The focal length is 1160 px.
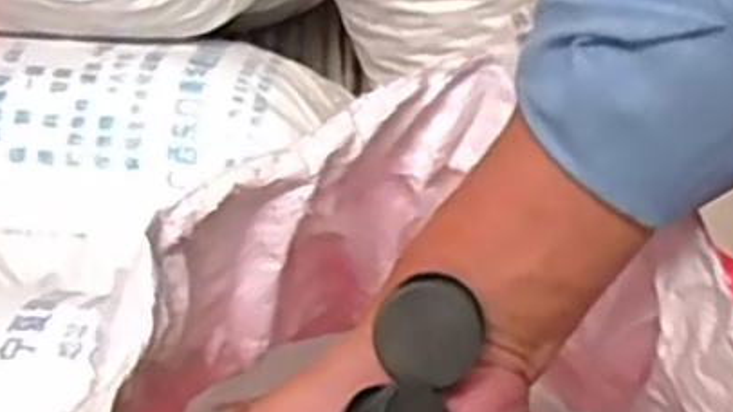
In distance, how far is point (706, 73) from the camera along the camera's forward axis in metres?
0.34

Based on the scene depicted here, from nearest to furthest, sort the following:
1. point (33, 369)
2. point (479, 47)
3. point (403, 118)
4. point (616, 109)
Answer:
point (616, 109) < point (403, 118) < point (33, 369) < point (479, 47)

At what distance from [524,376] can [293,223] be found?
3.70 inches

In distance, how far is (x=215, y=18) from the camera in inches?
47.40

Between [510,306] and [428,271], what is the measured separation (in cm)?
2.8

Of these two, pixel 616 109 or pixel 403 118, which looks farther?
pixel 403 118

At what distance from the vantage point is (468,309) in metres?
0.37

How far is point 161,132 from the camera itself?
3.586ft

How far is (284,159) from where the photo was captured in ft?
1.30

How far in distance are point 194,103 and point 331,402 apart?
0.79 m

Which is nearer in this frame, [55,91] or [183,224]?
[183,224]

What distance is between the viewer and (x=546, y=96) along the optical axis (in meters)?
0.36

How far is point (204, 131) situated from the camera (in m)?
1.09

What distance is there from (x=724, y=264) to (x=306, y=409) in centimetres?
14.5

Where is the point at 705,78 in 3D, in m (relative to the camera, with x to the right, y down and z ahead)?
(0.096, -0.036, 0.341)

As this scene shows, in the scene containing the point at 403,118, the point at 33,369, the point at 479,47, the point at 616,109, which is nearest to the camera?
the point at 616,109

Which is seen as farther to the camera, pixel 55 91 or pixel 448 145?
pixel 55 91

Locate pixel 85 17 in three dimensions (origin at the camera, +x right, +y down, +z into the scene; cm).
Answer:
(-28.0, -18.9, 113.9)

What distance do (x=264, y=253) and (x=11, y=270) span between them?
706mm

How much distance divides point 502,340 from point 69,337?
1.804ft

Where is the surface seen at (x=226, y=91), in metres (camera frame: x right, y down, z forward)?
(-0.137, -0.113, 1.128)

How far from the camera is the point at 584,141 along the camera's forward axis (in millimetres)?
356

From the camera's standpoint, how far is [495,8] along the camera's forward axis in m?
1.26
